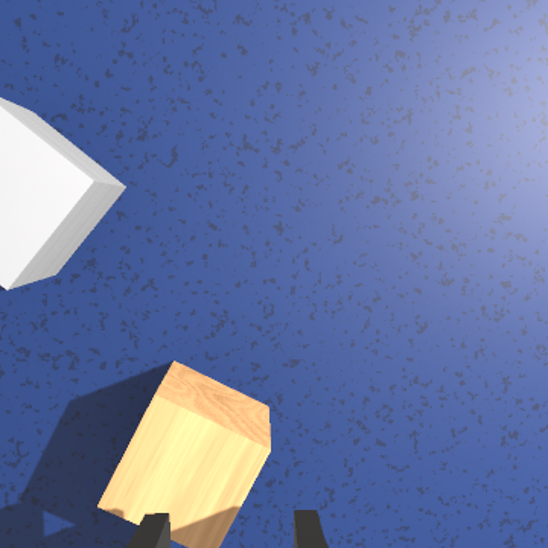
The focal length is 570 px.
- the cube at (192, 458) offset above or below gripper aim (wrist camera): up: 1.4 cm
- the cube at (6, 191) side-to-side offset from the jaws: left: 6.2 cm
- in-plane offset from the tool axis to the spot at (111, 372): left: 4.6 cm / up: 3.1 cm
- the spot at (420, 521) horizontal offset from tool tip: right: 6.8 cm
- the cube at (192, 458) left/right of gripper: left
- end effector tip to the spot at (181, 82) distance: 14.4 cm
